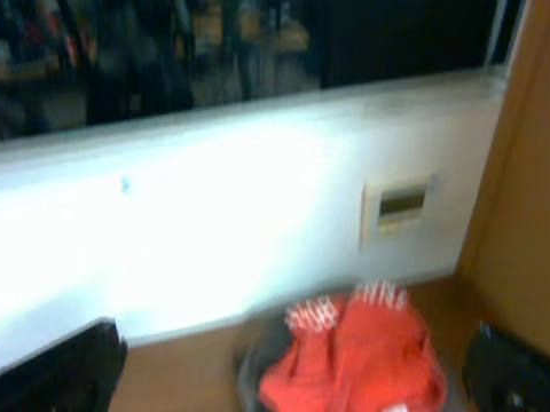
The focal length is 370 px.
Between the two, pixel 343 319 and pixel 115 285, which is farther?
pixel 115 285

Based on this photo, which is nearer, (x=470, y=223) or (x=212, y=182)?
(x=212, y=182)

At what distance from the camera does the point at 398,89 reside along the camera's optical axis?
1.785 ft

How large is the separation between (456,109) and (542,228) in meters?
0.23

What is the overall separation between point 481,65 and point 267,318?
1.878ft

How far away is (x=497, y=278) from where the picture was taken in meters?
0.66

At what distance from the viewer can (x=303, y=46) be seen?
0.50 metres

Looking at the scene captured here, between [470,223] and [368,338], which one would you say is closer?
[368,338]

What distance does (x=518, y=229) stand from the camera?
58.8 cm

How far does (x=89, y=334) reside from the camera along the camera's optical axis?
0.08 meters

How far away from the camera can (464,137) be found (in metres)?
0.56

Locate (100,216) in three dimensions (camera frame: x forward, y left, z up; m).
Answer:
(0.533, 0.244, -0.015)

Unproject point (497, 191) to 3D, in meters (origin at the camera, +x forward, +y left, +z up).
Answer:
(0.616, -0.383, 0.025)

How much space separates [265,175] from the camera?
1.771ft

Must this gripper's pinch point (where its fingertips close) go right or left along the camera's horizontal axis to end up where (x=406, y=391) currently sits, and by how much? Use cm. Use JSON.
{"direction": "right", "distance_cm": 16.7}

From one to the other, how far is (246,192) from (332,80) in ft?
0.68

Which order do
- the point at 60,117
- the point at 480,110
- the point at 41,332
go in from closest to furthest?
the point at 60,117 → the point at 480,110 → the point at 41,332

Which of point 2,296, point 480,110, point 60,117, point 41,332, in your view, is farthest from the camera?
point 41,332

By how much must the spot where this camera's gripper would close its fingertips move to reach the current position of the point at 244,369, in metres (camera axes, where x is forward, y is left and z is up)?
(0.474, 0.050, -0.214)

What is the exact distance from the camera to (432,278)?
2.476 feet

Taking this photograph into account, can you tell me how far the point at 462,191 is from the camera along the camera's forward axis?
0.63 metres

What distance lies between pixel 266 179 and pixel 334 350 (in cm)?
26.2

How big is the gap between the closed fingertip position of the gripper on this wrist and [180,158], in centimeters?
44.0

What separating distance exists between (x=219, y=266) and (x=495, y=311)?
52.0 centimetres

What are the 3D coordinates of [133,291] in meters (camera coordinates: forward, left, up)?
(0.627, 0.233, -0.141)

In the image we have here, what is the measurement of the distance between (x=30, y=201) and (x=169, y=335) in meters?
0.34

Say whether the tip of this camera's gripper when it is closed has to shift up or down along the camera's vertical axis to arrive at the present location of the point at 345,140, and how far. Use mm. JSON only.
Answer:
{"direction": "up", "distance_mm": 129}
